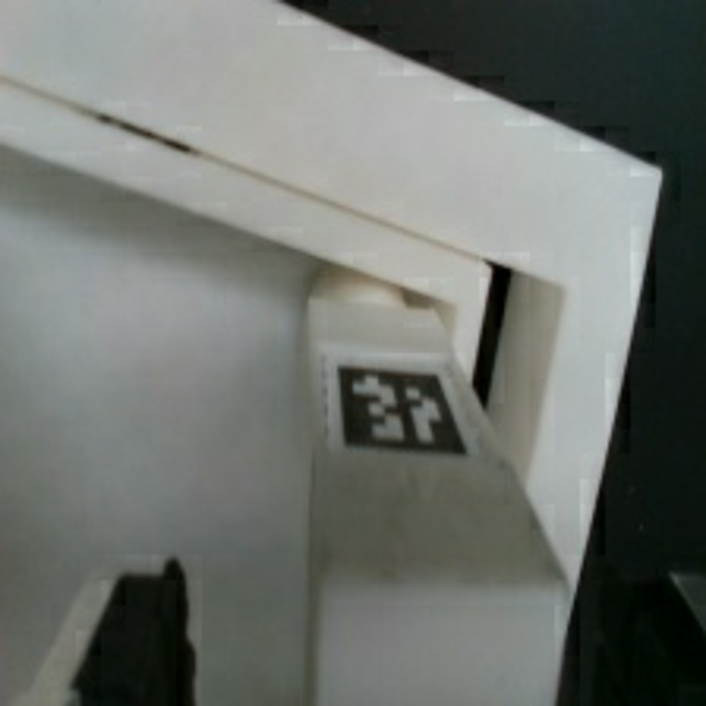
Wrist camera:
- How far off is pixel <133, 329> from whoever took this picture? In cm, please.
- The camera is 14.3 centimetres from pixel <133, 329>.
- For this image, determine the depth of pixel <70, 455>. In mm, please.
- Estimated at 147 millimetres.
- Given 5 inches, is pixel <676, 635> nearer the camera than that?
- yes
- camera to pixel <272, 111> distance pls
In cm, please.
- Estimated at 11.2 centimetres.
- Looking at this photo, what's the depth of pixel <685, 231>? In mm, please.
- 161 millimetres, roughly.
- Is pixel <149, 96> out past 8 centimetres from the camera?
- yes
